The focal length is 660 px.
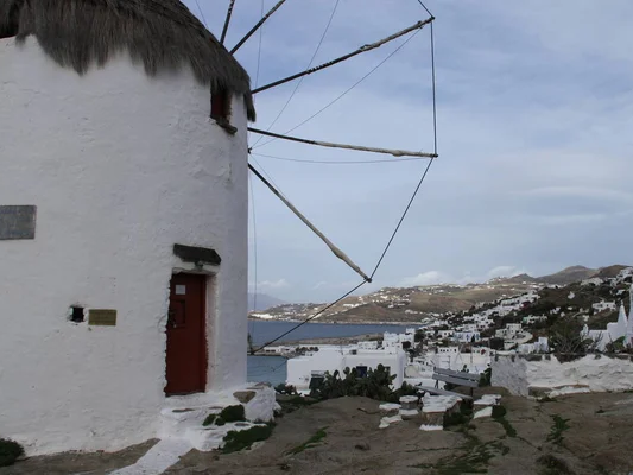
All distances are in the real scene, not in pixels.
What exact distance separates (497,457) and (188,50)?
6.44 metres

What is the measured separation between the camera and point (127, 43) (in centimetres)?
850

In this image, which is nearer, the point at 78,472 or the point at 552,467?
the point at 552,467

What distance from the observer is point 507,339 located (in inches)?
2096

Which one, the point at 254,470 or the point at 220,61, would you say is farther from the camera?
the point at 220,61

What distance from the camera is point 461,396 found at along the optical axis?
10.7 m

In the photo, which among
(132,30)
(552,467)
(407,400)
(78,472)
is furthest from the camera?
(407,400)

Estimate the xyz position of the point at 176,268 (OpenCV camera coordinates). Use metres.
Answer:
(-1.84, 0.41, 8.67)

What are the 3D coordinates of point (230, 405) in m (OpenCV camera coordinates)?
(-1.13, 2.21, 8.66)

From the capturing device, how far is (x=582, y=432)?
7394 mm

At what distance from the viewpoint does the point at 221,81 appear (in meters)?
9.64

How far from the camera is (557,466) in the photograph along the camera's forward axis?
19.3 ft

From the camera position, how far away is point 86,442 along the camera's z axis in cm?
780

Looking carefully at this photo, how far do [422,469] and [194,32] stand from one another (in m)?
6.52

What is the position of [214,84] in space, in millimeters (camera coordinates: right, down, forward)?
(-1492, -2230, 9613)

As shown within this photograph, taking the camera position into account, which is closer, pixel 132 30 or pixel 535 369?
pixel 132 30

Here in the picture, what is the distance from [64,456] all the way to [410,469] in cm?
402

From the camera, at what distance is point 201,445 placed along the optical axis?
782 centimetres

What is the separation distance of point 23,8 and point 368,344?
44.7m

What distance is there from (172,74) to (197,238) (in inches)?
88.3

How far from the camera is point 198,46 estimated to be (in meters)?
9.18

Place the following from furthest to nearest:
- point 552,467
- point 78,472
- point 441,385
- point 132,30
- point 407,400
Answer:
point 441,385
point 407,400
point 132,30
point 78,472
point 552,467

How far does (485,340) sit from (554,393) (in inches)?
2134
